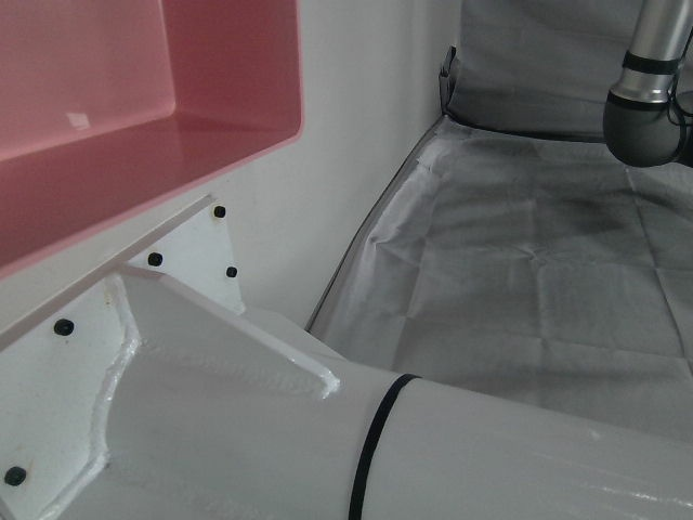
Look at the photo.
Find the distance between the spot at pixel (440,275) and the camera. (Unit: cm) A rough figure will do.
About 79 cm from the camera.
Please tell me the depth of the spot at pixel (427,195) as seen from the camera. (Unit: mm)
983 mm.
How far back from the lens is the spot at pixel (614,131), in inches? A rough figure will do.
Approximately 33 in.
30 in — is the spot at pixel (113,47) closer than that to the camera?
yes
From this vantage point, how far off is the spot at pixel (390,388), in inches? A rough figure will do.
Somewhere near 11 in.
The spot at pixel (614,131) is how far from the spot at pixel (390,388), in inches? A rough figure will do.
About 30 in.
